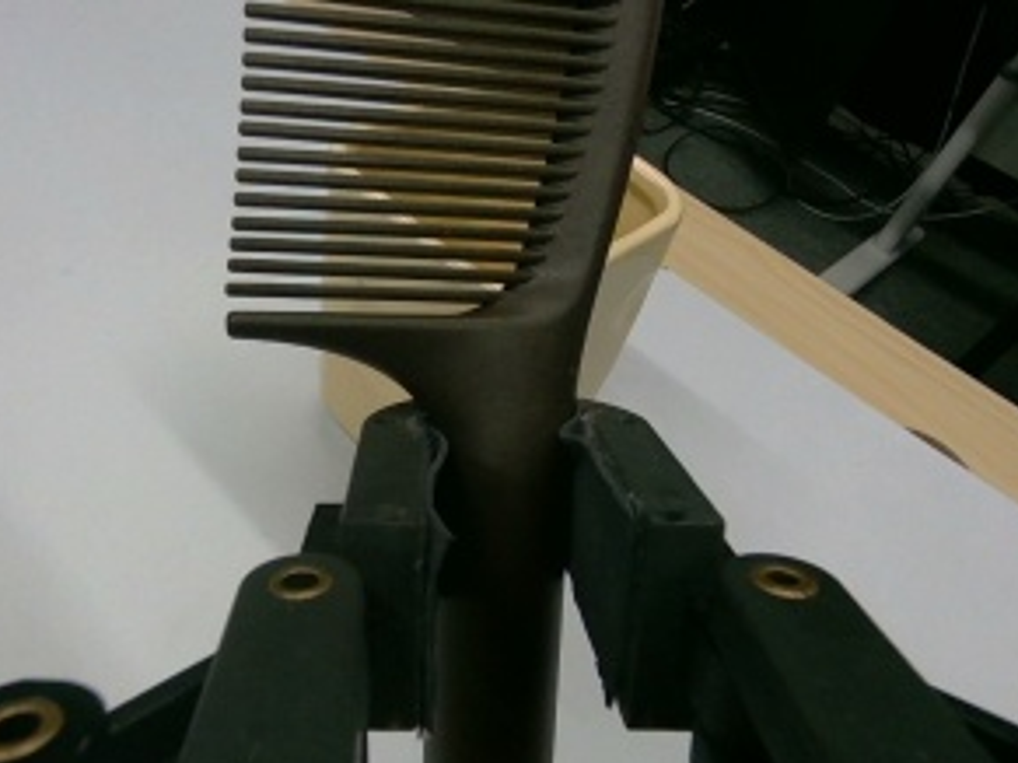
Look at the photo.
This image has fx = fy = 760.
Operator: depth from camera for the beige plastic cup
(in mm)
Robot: 222 mm
